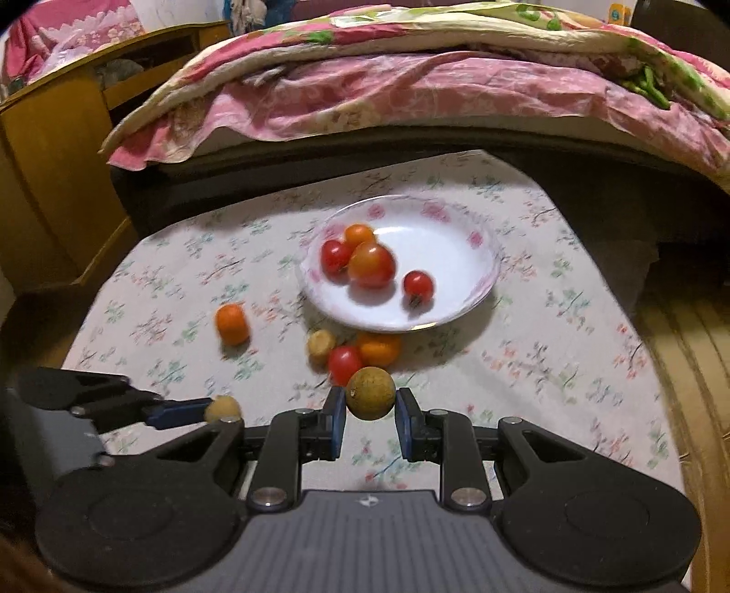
1. Depth of the surface at (626,135) from the viewer? A rough figure will do. Reply in plain English.
Close to 35 centimetres.
2. Where in the image do you see the shared plate, and how far from the camera (in centimetres)?
(484,283), 28 centimetres
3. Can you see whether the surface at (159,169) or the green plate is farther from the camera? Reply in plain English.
No green plate in view, so I can't say.
4. how far away is the surface at (517,226) from the camera in this shot
A rough figure will do. Reply in plain English.
It's about 35 centimetres away.
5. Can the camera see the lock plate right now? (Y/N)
N
